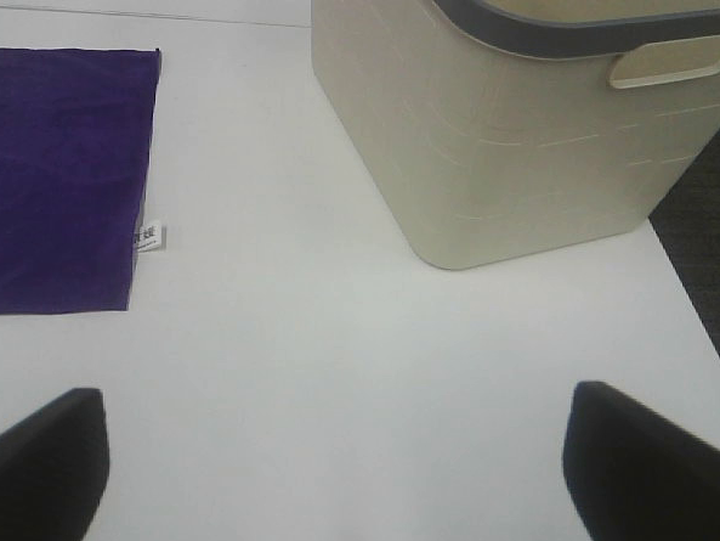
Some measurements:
> The small white tag: how far in front of the fingers, along the direction the hand points? Report lengths in cm.
34.0 cm.
> Where is the small white tag left-right relative to the gripper fingers, and how far? Report lengths in cm.
Left 13.3 cm.
